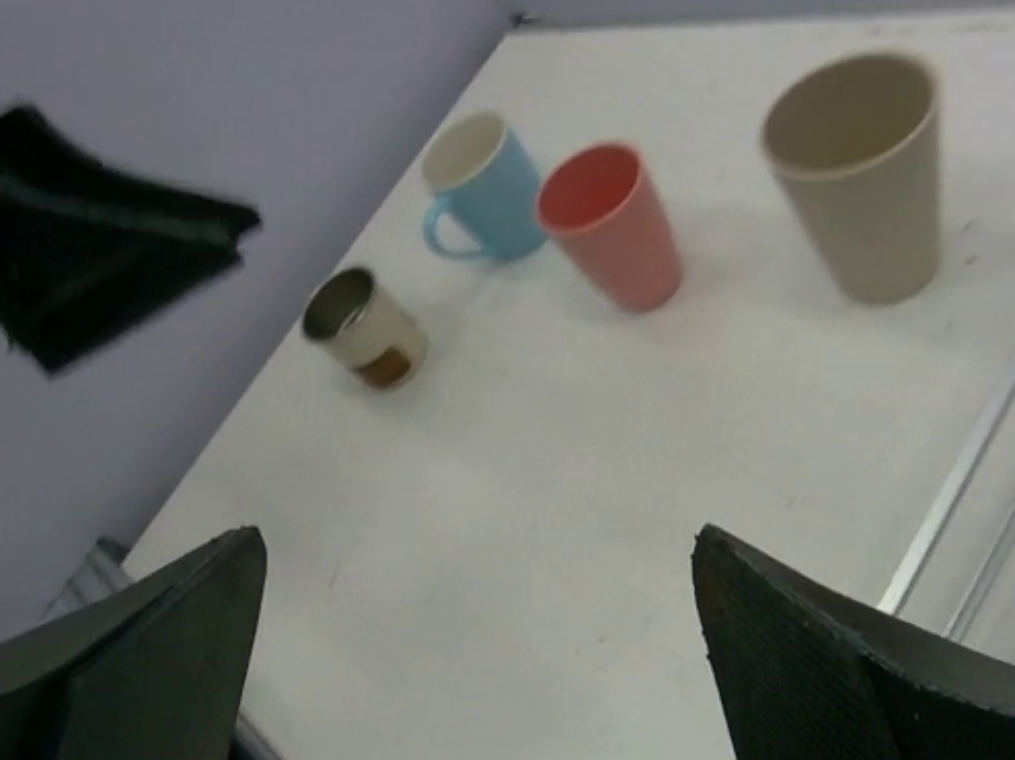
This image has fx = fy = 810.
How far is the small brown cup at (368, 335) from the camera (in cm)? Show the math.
Actual span ≈ 10.3 cm
Edge pixels: (320, 287), (407, 374)
Span in pixels = sqrt((407 - 320)^2 + (374 - 287)^2) = 123 px
Depth = focal length * actual span / span in pixels = 810 * 10.3 / 123 = 67.8 cm
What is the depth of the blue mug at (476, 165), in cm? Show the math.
Actual span ≈ 11.5 cm
Edge pixels: (470, 115), (488, 258)
Span in pixels = sqrt((488 - 470)^2 + (258 - 115)^2) = 144 px
Depth = focal length * actual span / span in pixels = 810 * 11.5 / 144 = 64.7 cm
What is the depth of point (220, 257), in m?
0.319
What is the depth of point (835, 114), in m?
0.450
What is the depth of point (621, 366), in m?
0.574
